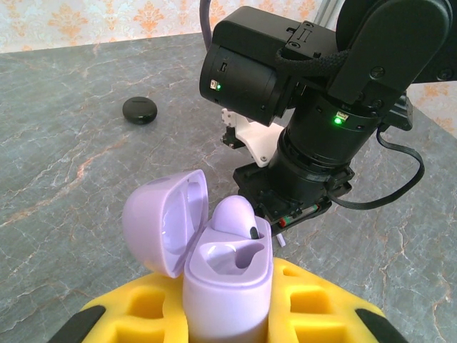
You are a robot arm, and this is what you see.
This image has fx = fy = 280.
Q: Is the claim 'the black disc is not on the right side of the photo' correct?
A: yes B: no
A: A
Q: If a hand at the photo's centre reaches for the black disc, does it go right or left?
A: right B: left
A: B
